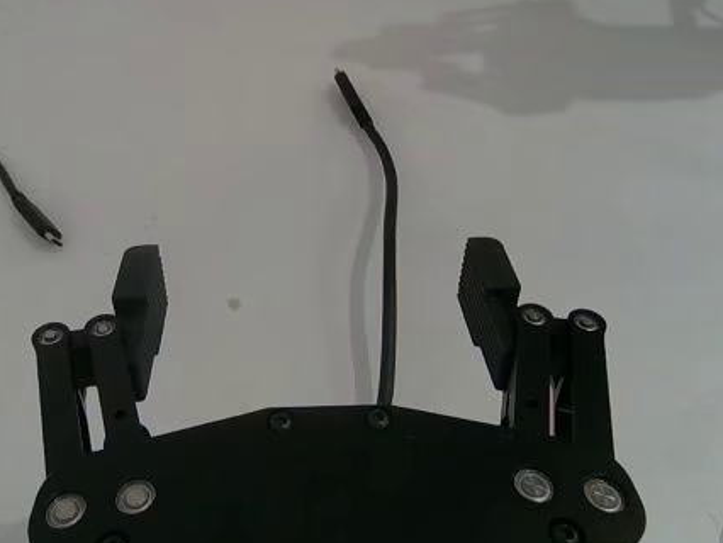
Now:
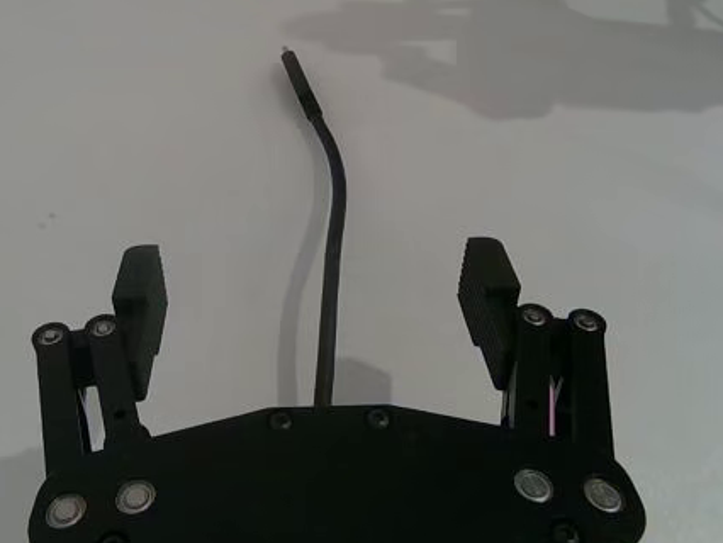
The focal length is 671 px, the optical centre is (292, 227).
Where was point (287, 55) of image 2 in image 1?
[339, 75]
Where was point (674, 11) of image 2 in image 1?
[677, 13]
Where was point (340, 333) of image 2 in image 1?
[399, 297]
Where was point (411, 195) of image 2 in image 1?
[452, 185]
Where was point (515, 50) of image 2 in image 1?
[536, 57]
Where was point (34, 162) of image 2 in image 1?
[135, 176]
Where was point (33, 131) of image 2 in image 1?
[131, 151]
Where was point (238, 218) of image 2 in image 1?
[308, 211]
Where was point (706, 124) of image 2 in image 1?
[708, 110]
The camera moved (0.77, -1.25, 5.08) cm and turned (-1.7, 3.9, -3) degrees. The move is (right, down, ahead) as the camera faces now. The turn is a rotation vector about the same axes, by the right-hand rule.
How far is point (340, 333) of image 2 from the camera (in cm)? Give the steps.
Match in image 1: (399, 297)
Lens distortion: small
With the camera's turn undone = (399, 297) rotated by (1.7, -3.9, 3) degrees = (349, 281)
Disparity in y = 281 − 333 = -52 px
Pixels from centre = 281 − 227 = 54 px
Depth = (focal length × move down − pixels from centre × move ahead) ÷ disparity = (671 × (-1.25) − 54 × 5.08) ÷ (-52) = (-838.75 − 274.32) ÷ (-52) = -1113.07 ÷ (-52) = 21.4 cm
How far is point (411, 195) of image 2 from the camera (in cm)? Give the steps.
Match in image 1: (452, 185)
Lens distortion: small
With the camera's turn undone = (452, 185) rotated by (1.7, -3.9, 3) degrees = (407, 173)
Disparity in y = 173 − 195 = -22 px
Pixels from centre = 173 − 227 = -54 px
Depth = (focal length × move down − pixels from centre × move ahead) ÷ disparity = (671 × (-1.25) − (-54) × 5.08) ÷ (-22) = (-838.75 − (-274.32)) ÷ (-22) = -564.43 ÷ (-22) = 25.7 cm
